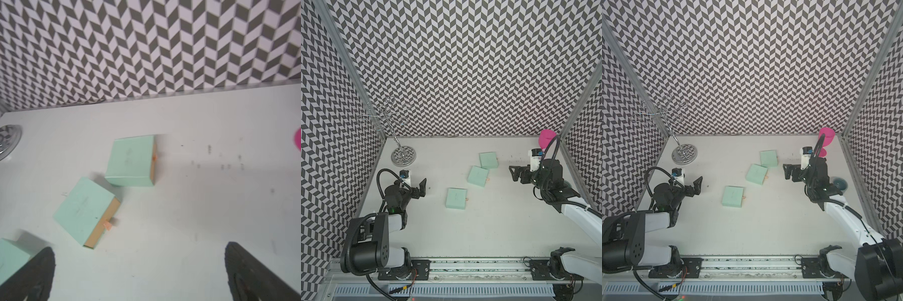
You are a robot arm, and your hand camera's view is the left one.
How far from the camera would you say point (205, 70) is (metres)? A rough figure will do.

0.42 metres

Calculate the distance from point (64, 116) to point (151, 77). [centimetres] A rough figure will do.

27 centimetres

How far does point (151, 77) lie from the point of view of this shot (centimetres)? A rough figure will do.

44 centimetres

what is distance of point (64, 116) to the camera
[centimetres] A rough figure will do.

48 centimetres

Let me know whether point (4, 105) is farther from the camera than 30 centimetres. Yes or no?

Yes

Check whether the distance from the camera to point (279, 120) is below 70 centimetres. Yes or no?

Yes

